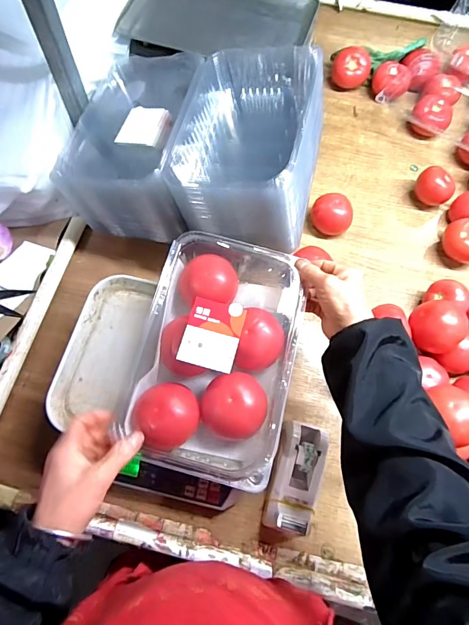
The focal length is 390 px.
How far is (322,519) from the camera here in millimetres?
537

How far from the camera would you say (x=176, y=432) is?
0.436m

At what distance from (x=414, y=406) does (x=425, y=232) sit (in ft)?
1.523

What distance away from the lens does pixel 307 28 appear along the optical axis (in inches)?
29.40

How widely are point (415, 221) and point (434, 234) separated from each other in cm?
4.1

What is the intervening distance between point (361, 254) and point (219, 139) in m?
0.317

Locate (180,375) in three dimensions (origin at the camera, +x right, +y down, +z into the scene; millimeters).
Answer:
(-66, 77, 475)

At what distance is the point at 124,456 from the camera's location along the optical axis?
1.230ft

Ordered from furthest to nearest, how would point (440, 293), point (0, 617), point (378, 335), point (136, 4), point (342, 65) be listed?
point (342, 65) → point (136, 4) → point (440, 293) → point (378, 335) → point (0, 617)

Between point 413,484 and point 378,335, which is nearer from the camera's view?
point 413,484

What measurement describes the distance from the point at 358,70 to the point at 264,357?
703mm

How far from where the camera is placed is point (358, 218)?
2.395 feet

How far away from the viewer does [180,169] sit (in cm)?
55.5

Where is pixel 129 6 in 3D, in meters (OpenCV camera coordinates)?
(-0.198, -0.580, 0.736)

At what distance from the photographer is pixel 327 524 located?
1.760ft

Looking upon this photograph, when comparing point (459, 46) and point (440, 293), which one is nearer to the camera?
point (440, 293)

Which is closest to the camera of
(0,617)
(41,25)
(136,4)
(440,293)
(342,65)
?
(0,617)

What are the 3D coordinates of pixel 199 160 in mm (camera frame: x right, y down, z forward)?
(-54, -230, 587)

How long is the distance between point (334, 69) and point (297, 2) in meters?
0.148

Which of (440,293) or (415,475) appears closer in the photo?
(415,475)

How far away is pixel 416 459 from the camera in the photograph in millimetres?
351

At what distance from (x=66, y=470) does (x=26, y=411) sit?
0.282 metres

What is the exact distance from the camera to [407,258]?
701mm
